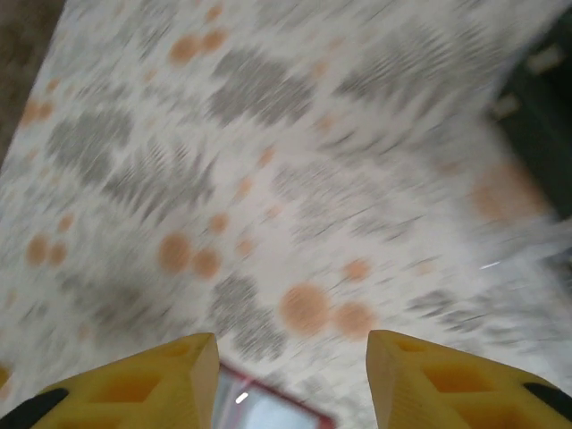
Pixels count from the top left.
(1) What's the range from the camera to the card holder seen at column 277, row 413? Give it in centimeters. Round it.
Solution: ~27cm
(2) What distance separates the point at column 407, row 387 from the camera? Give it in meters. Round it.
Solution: ~0.07m
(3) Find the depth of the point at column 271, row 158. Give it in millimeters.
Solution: ~327mm
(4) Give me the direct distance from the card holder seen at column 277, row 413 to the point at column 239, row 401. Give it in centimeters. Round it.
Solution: ~3cm
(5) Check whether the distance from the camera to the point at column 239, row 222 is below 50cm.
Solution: Yes
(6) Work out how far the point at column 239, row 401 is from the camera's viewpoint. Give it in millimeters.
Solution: ~285mm
